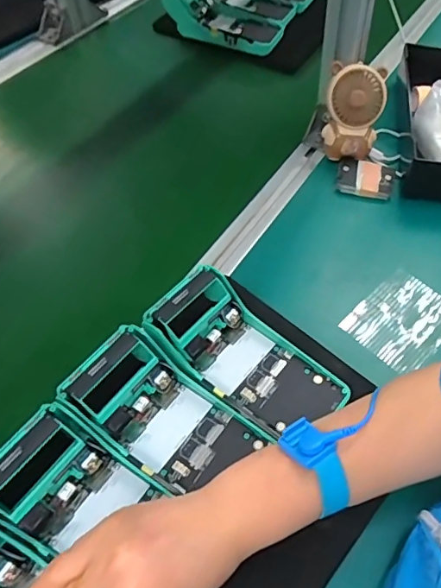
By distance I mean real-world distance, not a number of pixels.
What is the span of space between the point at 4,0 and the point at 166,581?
3.052 ft

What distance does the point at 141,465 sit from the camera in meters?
0.38

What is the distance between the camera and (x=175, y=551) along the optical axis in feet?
0.95

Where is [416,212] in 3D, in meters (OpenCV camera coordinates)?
(0.235, -0.096, 0.549)

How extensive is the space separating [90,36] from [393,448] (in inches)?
30.92

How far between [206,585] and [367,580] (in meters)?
0.16

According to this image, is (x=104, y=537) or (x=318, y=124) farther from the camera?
(x=318, y=124)

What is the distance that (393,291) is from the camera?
48.3 cm

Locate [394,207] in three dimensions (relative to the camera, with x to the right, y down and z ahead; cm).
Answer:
(20.9, -10.1, 55.1)

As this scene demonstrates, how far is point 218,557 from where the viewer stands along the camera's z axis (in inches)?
11.65

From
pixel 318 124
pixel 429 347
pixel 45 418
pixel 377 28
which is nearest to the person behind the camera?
pixel 45 418

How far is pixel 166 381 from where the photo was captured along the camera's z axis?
1.327ft

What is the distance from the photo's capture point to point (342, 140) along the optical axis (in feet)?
1.84

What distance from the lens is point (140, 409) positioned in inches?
15.57

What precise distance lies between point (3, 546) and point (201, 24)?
0.72m

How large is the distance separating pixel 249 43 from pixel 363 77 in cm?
27.2

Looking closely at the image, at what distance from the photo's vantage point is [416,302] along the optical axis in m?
0.47

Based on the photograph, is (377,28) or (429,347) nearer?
(429,347)

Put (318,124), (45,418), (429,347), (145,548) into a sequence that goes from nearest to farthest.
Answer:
(145,548), (45,418), (429,347), (318,124)

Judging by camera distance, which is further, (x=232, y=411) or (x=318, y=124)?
(x=318, y=124)

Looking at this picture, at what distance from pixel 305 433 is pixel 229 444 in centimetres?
8.4

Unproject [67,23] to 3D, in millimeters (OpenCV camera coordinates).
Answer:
(-218, -405, 796)

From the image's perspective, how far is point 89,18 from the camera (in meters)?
0.81
